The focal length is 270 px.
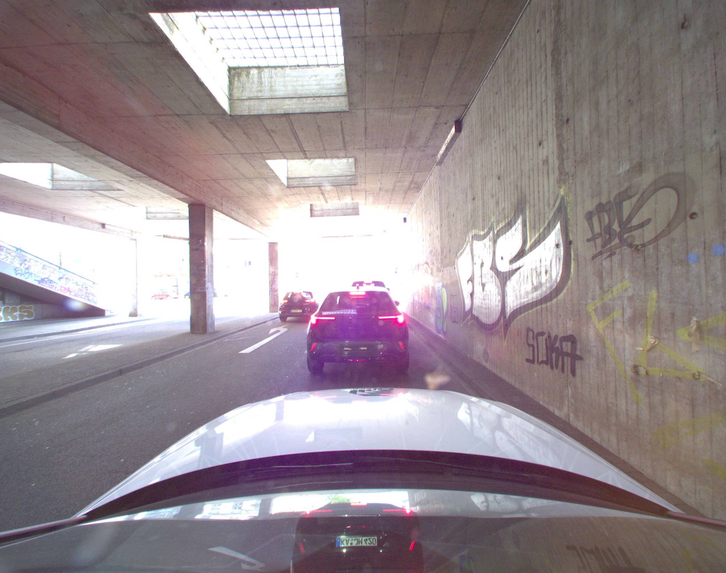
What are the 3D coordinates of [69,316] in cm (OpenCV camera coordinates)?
(-1696, 180, 1544)

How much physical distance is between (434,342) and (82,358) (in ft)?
25.4

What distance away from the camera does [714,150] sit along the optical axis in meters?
1.60

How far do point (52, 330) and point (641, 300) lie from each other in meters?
17.6

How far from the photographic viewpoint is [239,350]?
667 centimetres

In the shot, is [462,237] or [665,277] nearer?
[665,277]

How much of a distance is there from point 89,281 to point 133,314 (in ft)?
8.56

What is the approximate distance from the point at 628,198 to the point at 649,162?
0.86 ft

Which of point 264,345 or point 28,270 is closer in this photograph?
point 264,345

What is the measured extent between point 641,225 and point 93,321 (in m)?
19.8

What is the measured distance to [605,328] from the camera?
7.69 feet

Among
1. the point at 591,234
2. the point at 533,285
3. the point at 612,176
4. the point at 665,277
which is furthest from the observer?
the point at 533,285

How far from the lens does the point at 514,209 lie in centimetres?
371

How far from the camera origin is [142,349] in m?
6.31

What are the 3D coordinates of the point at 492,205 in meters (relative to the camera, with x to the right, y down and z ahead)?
(2.00, -1.27, 4.37)

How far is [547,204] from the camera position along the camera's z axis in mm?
3041

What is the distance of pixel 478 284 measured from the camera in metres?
5.04

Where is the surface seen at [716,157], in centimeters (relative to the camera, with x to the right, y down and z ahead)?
(203, -73, 158)

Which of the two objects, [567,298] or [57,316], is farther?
[57,316]

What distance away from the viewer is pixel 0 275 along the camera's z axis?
37.6 ft

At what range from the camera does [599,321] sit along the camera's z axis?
241cm

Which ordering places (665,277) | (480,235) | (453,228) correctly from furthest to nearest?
(453,228)
(480,235)
(665,277)

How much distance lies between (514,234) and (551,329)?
4.55 feet
